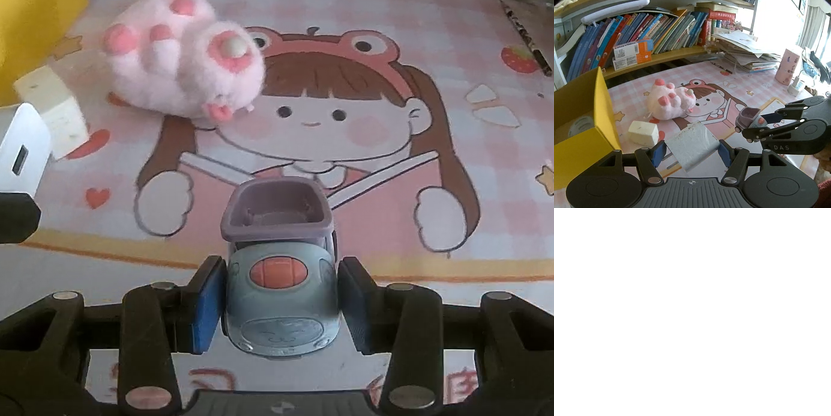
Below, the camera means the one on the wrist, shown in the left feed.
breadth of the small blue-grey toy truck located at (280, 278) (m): 0.03
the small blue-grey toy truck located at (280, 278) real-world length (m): 0.06
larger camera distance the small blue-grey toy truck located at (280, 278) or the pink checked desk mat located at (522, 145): pink checked desk mat
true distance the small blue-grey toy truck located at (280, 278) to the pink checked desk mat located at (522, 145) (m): 0.24
